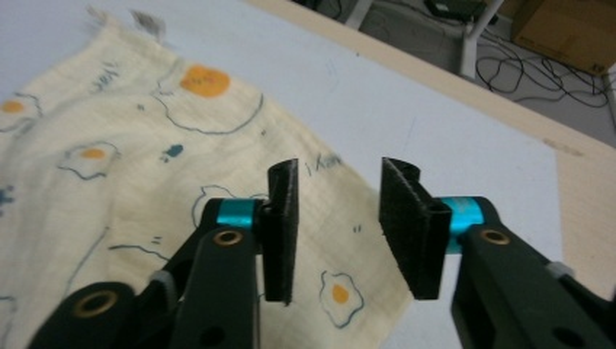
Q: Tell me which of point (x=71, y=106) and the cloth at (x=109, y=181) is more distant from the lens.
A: point (x=71, y=106)
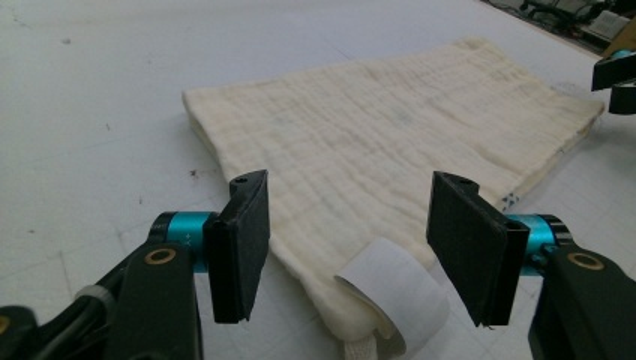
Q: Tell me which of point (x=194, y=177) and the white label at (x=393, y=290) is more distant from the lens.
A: point (x=194, y=177)
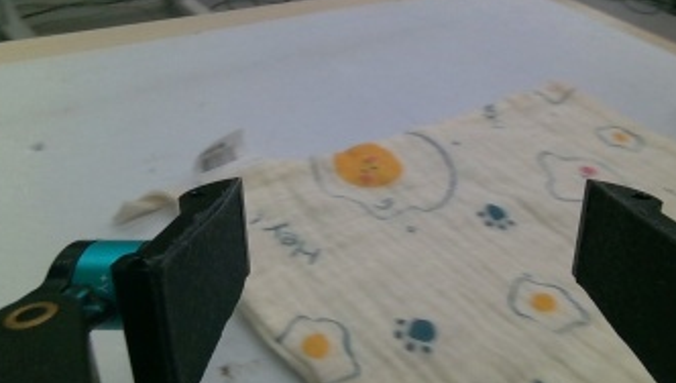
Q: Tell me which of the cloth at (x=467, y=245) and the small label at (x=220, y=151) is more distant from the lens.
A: the small label
